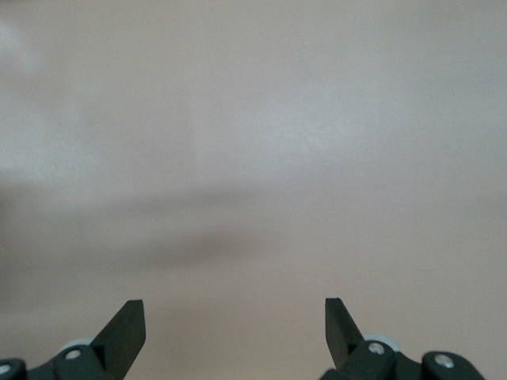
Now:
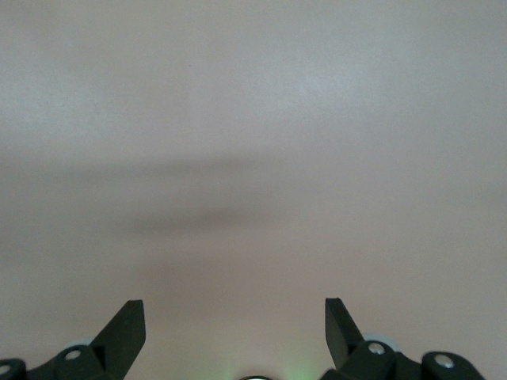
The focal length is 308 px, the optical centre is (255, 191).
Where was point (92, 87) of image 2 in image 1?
[96, 158]
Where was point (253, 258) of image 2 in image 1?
[265, 322]
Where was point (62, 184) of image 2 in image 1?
[64, 257]
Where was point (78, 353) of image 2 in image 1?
on the gripper
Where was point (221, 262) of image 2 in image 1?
[232, 328]
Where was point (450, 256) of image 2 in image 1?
[467, 306]
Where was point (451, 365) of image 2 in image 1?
on the gripper
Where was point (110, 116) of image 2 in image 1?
[114, 186]
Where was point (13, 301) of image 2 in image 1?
out of view
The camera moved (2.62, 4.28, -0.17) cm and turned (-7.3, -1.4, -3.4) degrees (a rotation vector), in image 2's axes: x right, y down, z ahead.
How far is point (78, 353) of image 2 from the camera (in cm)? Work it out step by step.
Match in image 1: it moves with the camera, so can't triangulate
Depth ≈ 10.4 cm
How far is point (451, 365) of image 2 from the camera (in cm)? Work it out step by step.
Match in image 1: it moves with the camera, so can't triangulate
Depth ≈ 9.2 cm
